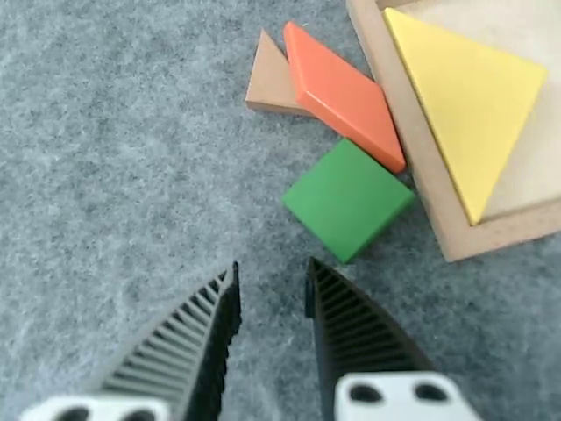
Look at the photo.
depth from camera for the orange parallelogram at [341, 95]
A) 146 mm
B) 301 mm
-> A
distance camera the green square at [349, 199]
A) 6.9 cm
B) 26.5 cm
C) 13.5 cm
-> C
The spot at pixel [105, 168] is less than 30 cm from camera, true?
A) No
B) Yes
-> B
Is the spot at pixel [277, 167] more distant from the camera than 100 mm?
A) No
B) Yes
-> B
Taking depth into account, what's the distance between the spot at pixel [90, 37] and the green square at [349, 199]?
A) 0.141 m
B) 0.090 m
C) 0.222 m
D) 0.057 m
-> A
